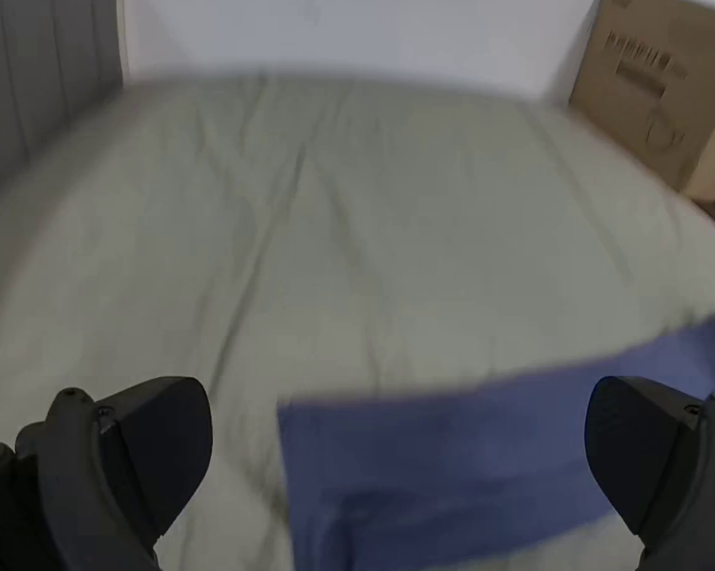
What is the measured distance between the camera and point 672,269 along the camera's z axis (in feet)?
1.377

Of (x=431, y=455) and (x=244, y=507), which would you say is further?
(x=431, y=455)

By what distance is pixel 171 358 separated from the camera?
0.294 meters

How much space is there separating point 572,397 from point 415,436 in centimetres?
15.4

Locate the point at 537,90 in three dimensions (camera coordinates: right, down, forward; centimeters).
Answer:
(60.4, -64.6, 96.3)

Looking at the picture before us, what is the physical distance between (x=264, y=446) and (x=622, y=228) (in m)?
0.602

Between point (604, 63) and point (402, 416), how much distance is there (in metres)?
1.189

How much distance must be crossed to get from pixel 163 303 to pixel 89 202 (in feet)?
0.813

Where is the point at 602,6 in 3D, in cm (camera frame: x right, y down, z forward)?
(79.0, -87.7, 70.3)

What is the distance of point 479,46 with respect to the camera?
852 millimetres

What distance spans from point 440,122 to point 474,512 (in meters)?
0.696

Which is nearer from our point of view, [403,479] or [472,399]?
[403,479]

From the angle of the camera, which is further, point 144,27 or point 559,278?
point 144,27

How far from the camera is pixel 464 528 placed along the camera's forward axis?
218 mm

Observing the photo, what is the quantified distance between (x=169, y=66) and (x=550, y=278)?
1.114 m

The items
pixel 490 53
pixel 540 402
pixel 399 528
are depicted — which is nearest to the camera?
pixel 399 528

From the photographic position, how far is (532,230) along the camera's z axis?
455mm

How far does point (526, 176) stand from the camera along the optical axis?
0.559m

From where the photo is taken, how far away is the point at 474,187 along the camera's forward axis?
0.515 meters

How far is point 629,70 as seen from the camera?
68.2 centimetres

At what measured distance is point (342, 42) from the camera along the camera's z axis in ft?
2.745

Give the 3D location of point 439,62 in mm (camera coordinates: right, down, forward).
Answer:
(235, -661, 893)

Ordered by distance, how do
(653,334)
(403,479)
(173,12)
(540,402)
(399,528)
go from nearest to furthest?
(399,528) < (403,479) < (540,402) < (653,334) < (173,12)
